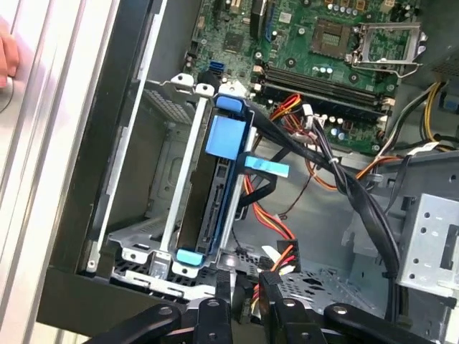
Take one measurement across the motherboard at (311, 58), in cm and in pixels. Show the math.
Actual span ~ 24.5 cm
Opposite edges: (194, 31), (399, 79)
Apparent span = sqrt((399 - 194)**2 + (79 - 31)**2) = 211 px
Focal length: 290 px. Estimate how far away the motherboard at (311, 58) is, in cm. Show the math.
Distance = focal length * actual span / apparent span = 290 * 24.5 / 211 = 33.7 cm
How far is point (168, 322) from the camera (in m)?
0.098
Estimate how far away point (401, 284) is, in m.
0.180
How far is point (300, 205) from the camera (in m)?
0.343
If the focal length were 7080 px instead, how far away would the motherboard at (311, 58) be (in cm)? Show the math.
Distance = focal length * actual span / apparent span = 7080 * 24.5 / 211 = 822.1 cm
